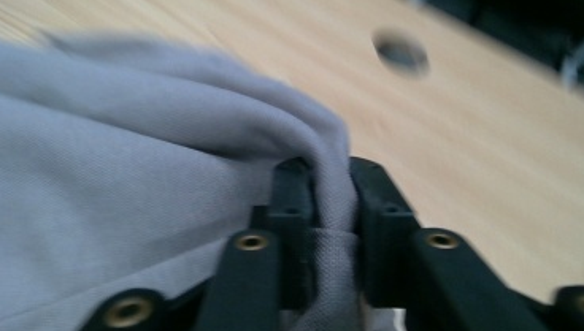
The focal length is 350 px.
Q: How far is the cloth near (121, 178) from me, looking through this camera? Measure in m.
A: That's 0.130 metres.
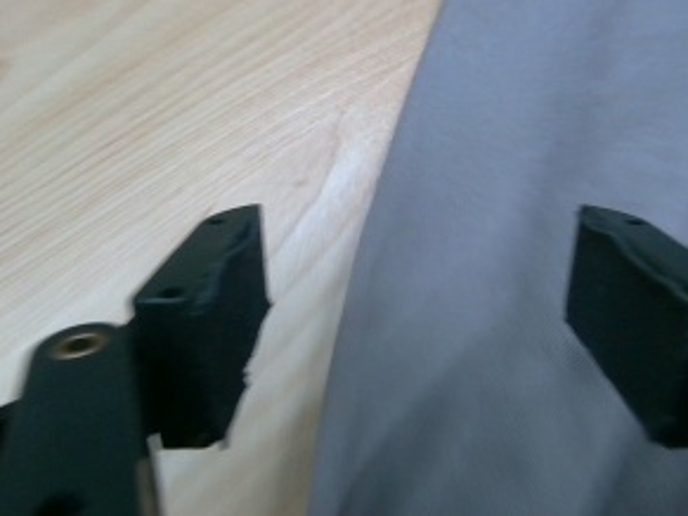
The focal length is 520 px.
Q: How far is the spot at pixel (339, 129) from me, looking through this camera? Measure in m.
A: That's 0.171 metres.
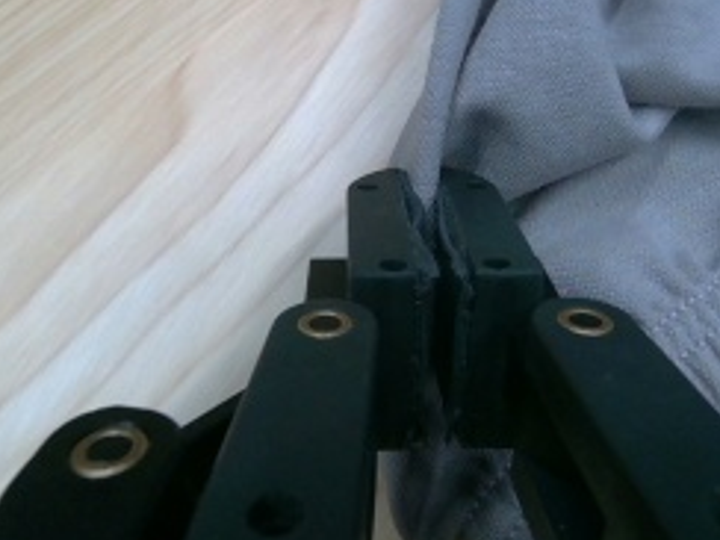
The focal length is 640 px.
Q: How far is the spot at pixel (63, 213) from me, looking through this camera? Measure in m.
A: That's 0.120 metres.
